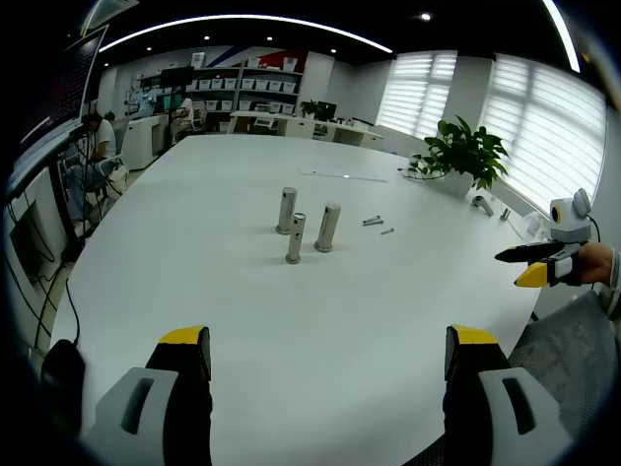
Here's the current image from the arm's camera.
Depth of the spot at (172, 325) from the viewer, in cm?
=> approx. 15.0 centimeters
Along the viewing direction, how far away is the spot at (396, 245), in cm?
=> approx. 32.7 centimeters
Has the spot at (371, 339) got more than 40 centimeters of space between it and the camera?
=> no
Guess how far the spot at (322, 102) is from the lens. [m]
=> approx. 3.169 meters
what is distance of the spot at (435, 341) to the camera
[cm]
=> approx. 17.9 centimeters
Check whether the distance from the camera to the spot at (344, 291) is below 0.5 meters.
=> yes
